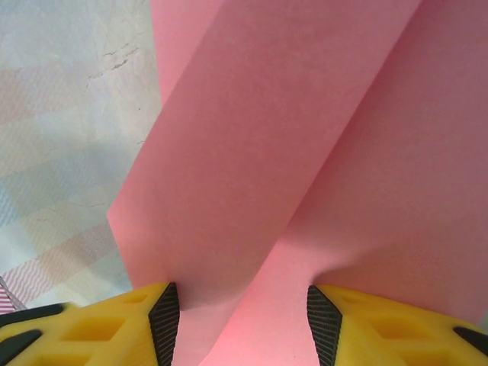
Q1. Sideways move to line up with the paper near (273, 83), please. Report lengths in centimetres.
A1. 0.5 right

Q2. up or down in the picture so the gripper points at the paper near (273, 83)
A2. up

